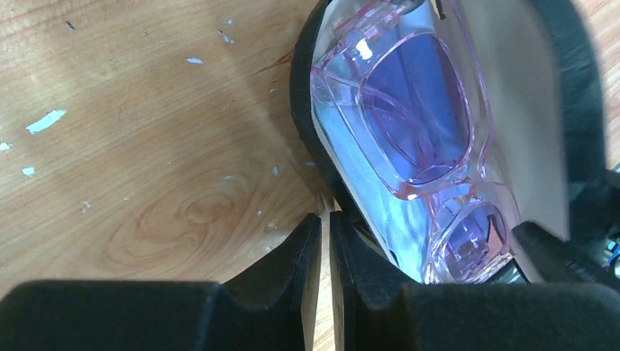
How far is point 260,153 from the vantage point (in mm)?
128

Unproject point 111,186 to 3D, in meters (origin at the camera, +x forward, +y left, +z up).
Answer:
(0.108, 0.054, -0.003)

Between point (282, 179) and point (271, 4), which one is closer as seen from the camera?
point (271, 4)

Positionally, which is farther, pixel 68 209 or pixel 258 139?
pixel 258 139

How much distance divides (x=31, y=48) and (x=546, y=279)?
143 mm

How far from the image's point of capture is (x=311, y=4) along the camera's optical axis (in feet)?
0.378

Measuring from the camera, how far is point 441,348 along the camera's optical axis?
3.0cm

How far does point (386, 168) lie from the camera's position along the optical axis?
0.127 m

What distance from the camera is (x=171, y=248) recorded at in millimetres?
126

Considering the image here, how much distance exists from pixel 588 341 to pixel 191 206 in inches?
4.33

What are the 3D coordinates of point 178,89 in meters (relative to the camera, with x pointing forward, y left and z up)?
(0.106, 0.035, 0.023)

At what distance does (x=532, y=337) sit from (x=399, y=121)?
9.9 cm

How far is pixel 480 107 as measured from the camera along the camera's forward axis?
0.119 metres

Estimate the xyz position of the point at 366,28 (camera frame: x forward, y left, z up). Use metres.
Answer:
(0.110, -0.016, 0.042)

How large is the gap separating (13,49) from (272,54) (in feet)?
0.203

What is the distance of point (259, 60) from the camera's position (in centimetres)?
11.4

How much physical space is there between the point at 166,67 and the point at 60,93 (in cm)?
2.5

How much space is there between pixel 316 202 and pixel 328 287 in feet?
0.250

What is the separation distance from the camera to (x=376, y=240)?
140mm

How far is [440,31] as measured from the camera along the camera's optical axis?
116mm

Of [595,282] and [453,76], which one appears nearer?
[595,282]
